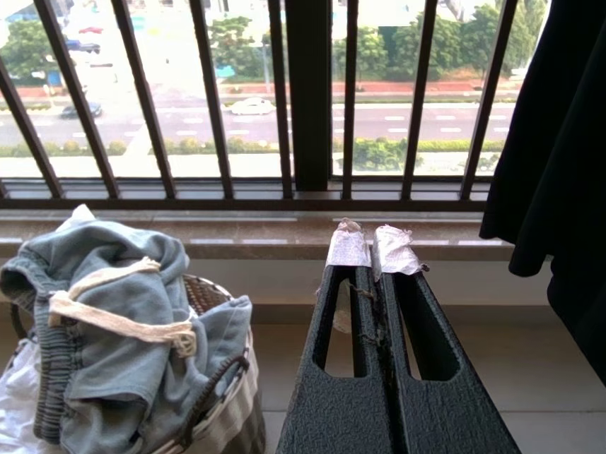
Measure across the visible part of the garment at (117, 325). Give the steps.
Actual size ≈ 29.1 cm
Edges: (37, 405), (186, 257)
Size in pixels = sqrt((186 - 37)^2 + (405 - 257)^2) = 210 px
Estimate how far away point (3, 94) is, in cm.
84.7
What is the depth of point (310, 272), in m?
1.061
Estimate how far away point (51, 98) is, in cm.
88.6
